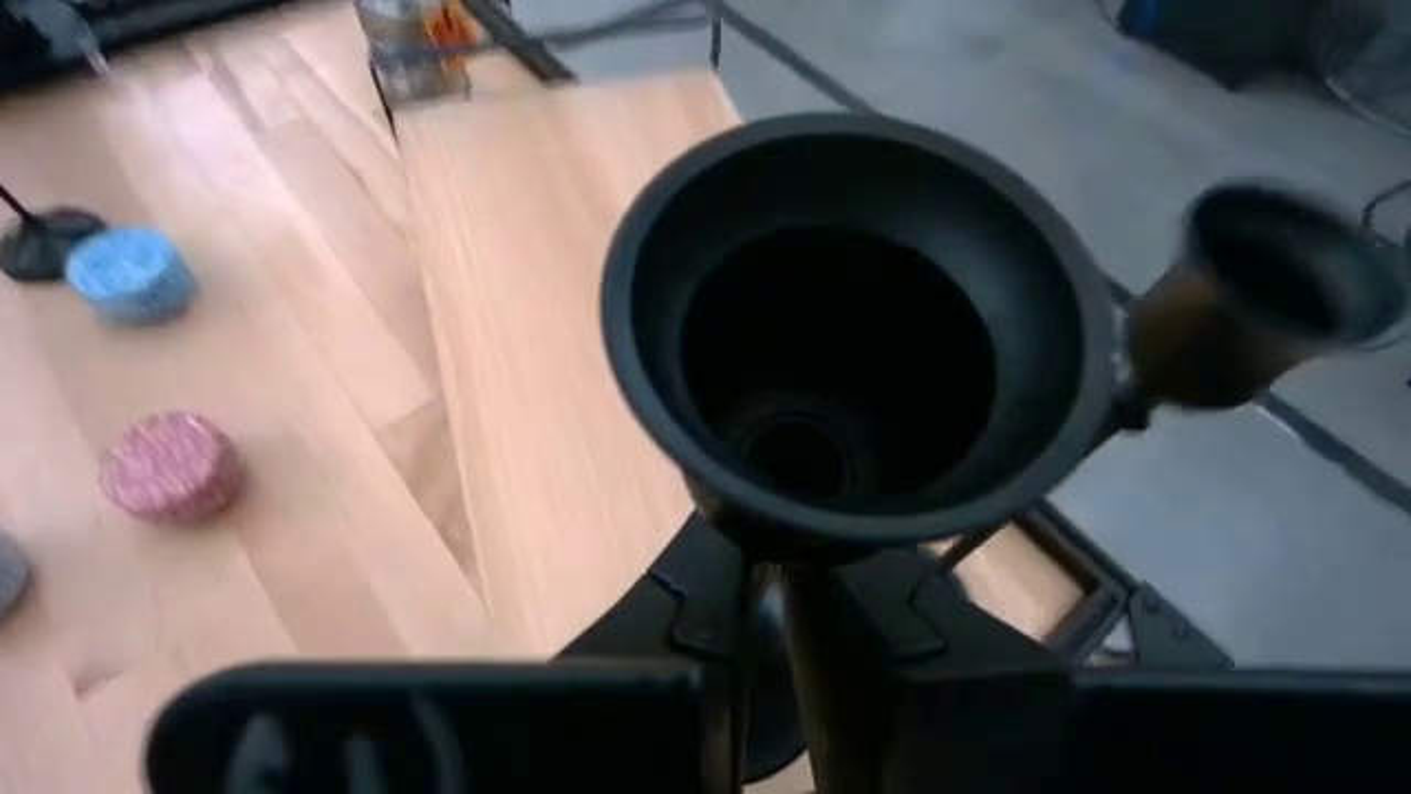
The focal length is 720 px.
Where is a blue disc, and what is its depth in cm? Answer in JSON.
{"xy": [128, 274], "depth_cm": 46.7}
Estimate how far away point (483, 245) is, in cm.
36.4
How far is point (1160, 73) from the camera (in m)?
2.307
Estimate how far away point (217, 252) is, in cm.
53.0
